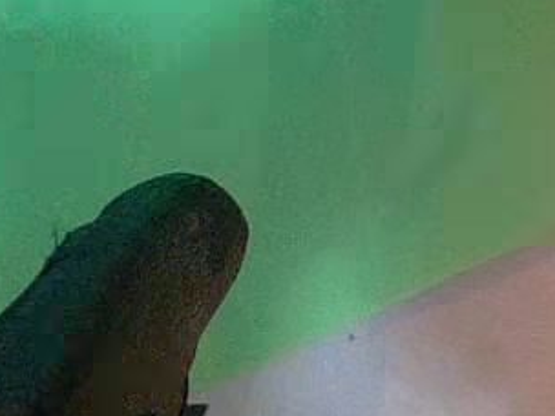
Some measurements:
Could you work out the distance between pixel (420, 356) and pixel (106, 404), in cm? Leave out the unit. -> 37.4
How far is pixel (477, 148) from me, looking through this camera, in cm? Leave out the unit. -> 33.4
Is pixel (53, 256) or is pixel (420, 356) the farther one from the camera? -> pixel (420, 356)
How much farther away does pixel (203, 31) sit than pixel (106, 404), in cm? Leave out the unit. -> 18.4
